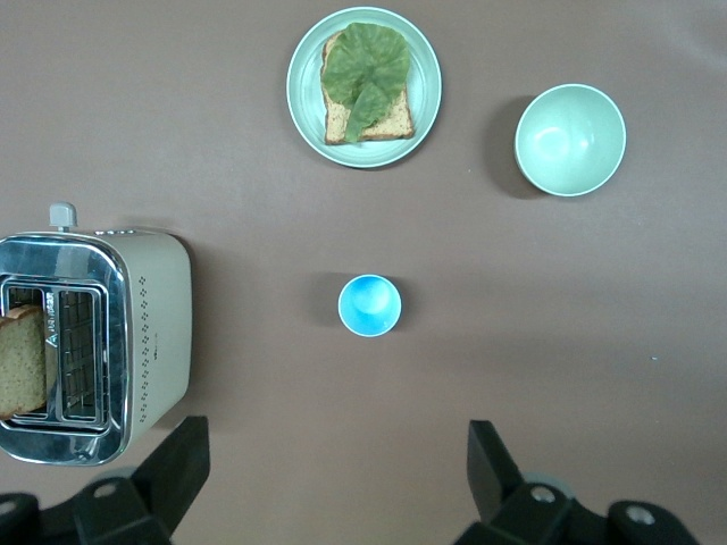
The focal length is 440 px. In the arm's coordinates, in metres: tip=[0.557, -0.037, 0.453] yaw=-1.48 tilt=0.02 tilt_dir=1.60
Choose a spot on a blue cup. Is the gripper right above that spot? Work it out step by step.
Blue cup: at (369, 301)
Spot straight below the gripper: (366, 294)
Offset right in the image ≈ 0.005 m
Offset up in the image ≈ -0.010 m
Image right, in the arm's axes = (cos(yaw), sin(yaw)) = (cos(-1.48), sin(-1.48)) = (0.091, -0.996)
Image up, in the arm's axes = (-sin(yaw), cos(yaw)) = (0.996, 0.091)
Move = offset right · image right + offset up · image up = 0.005 · (0.091, -0.996) + (-0.010) · (0.996, 0.091) = (-0.010, -0.006) m
Target = tip + move = (0.557, -0.037) + (-0.010, -0.006) = (0.547, -0.043) m
Length of the move = √((-0.010)² + (-0.006)²) = 0.012 m
Lined up (within 0.02 m)? 0.012 < 0.02, so yes
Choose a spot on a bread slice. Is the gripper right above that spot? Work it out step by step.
Bread slice: at (21, 326)
Spot straight below the gripper: (366, 294)
Offset right in the image ≈ -0.339 m
Offset up in the image ≈ -0.003 m
Image right, in the arm's axes = (cos(yaw), sin(yaw)) = (cos(-1.48), sin(-1.48)) = (0.091, -0.996)
Image up, in the arm's axes = (-sin(yaw), cos(yaw)) = (0.996, 0.091)
Move = offset right · image right + offset up · image up = -0.339 · (0.091, -0.996) + (-0.003) · (0.996, 0.091) = (-0.034, 0.337) m
Target = tip + move = (0.557, -0.037) + (-0.034, 0.337) = (0.523, 0.300) m
Length of the move = √((-0.034)² + 0.337²) = 0.339 m
Lined up (within 0.02 m)? 0.339 ≥ 0.02, so no
